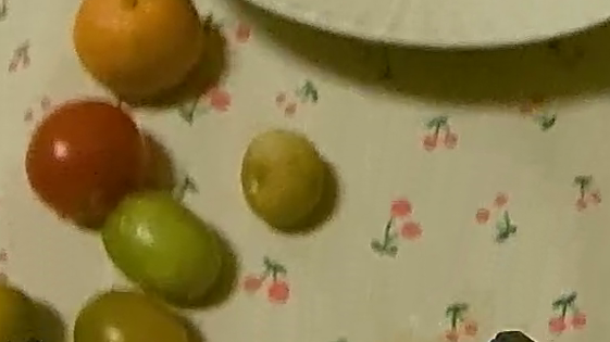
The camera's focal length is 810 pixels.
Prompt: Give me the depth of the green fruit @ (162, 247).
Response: approximately 22.3 centimetres

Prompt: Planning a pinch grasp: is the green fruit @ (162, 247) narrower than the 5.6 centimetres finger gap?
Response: yes

